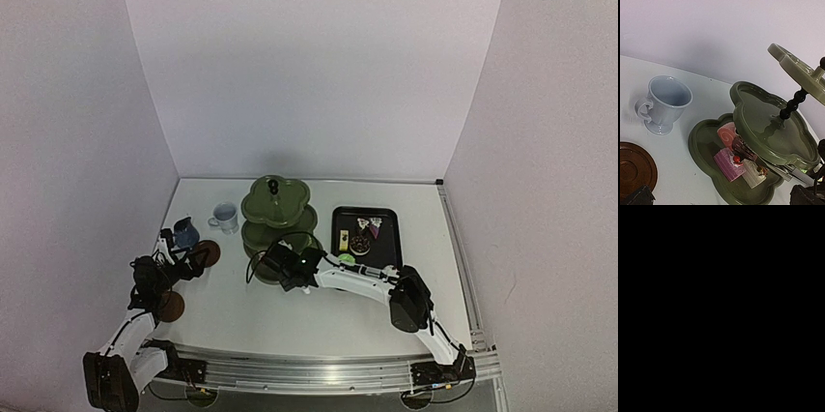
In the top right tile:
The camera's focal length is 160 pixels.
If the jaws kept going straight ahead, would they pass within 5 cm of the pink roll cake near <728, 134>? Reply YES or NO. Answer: NO.
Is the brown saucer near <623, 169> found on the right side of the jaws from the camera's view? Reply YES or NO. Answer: NO.
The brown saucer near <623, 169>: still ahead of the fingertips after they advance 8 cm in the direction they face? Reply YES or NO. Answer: YES.
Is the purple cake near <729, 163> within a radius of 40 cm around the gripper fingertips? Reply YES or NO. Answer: YES.
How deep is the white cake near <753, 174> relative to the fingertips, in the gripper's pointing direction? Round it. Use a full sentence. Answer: The forward distance from the fingertips along the gripper's pointing direction to the white cake near <753, 174> is 18 cm.
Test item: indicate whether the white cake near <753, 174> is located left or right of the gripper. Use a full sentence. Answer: In this image, the white cake near <753, 174> sits on the gripper's right.
